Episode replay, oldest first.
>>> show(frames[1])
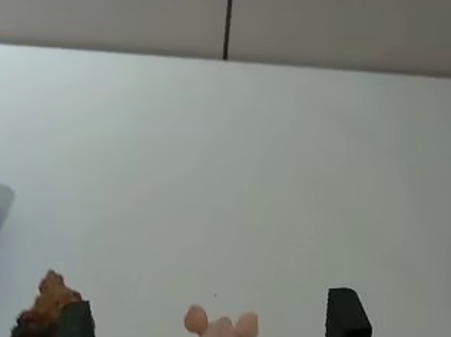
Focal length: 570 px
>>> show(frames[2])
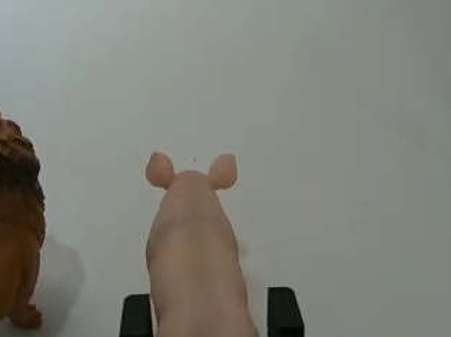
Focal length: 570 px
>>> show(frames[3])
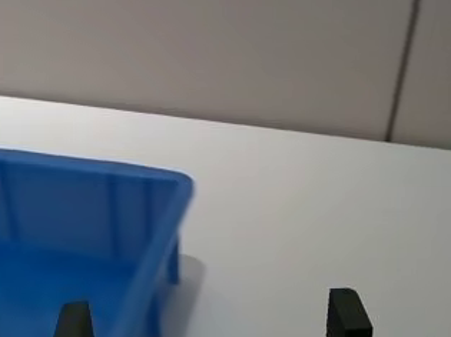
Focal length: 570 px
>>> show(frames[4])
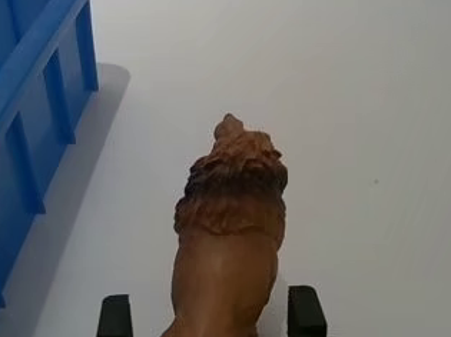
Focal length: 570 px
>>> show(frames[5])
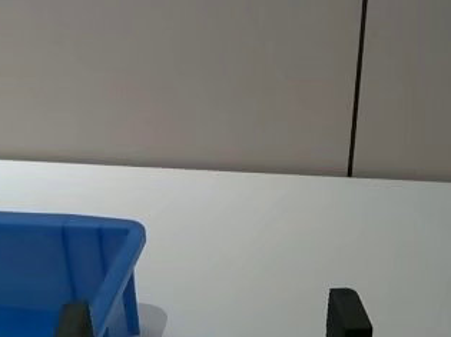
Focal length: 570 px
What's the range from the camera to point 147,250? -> 437 mm
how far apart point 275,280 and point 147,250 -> 102 mm
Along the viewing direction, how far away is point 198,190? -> 522 mm
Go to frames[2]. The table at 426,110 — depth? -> 308 mm
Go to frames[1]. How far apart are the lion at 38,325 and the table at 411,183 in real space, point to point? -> 286 mm
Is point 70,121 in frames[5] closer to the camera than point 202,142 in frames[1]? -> no
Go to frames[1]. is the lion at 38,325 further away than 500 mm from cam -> no
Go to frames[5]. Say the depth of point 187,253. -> 435 mm
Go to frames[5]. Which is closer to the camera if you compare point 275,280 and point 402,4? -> point 275,280
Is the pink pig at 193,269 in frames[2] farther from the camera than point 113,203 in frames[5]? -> no
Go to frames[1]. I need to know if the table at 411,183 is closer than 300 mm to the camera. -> no
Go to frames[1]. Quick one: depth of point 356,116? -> 463 mm
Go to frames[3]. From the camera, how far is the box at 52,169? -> 344 mm
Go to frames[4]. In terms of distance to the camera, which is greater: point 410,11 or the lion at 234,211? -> point 410,11
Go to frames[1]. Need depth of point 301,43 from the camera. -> 527 mm
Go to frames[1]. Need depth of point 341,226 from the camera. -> 360 mm
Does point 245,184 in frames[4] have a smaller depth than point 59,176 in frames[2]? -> yes
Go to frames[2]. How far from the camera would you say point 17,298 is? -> 169 mm
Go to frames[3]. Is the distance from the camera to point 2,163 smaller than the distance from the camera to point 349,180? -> yes
